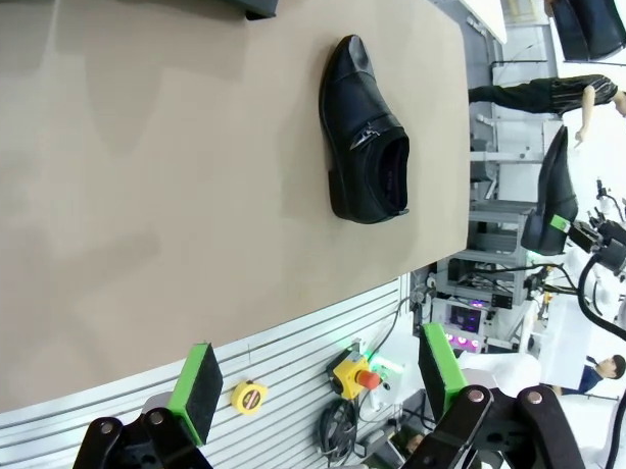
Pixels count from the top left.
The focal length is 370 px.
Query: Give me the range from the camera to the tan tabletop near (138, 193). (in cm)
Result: 33 centimetres.
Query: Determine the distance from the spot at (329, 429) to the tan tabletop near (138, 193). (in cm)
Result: 67 centimetres.
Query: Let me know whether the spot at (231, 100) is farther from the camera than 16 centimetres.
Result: Yes.
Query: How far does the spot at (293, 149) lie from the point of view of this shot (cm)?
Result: 47 centimetres.
